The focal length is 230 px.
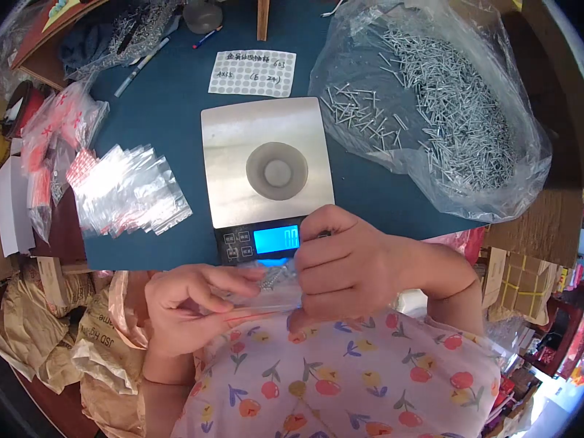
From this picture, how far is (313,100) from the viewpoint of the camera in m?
0.274

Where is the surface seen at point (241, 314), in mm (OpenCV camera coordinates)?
(-39, 73, 157)

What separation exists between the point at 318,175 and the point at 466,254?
1.920 feet

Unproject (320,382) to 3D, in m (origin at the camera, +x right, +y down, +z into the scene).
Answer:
(0.032, 0.175, 0.192)

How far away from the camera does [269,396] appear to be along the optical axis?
0.592 ft

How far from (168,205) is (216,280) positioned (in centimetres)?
19.1

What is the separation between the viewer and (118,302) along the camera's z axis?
33.7 cm

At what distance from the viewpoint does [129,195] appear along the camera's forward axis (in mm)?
275

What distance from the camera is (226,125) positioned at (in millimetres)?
262

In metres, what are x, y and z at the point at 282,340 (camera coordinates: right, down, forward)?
(-0.011, 0.149, 0.247)

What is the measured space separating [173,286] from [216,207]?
14.4 cm

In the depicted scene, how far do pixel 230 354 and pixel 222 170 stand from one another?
0.229 meters

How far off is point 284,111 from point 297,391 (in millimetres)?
337

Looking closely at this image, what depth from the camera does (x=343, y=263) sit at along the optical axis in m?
0.136

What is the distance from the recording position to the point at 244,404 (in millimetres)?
166

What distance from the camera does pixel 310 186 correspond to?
282 mm

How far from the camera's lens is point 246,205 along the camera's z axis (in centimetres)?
27.6
